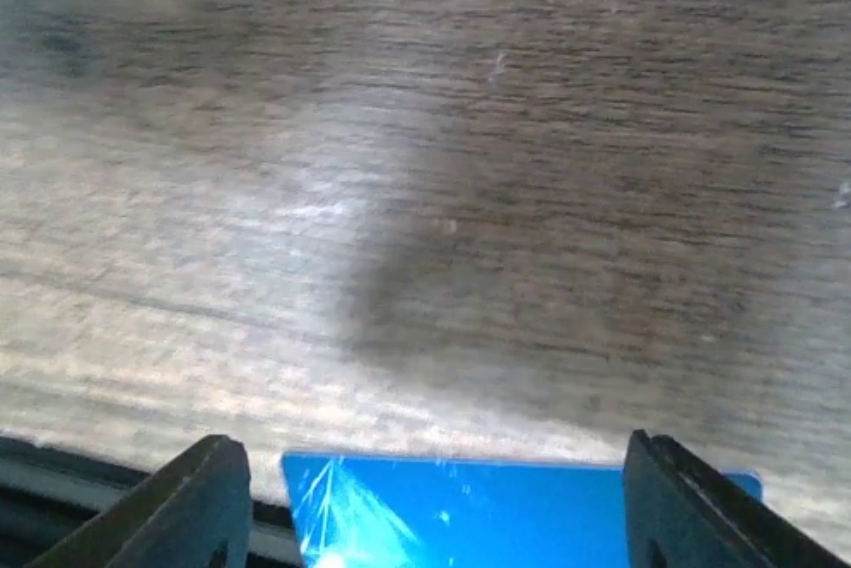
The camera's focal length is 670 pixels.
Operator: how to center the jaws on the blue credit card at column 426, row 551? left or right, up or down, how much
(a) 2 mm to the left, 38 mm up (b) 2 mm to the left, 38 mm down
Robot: (b) 2 mm to the left, 38 mm down
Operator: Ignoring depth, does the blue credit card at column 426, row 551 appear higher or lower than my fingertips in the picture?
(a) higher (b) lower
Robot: (b) lower
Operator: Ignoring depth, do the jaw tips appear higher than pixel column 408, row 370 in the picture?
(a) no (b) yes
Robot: (a) no
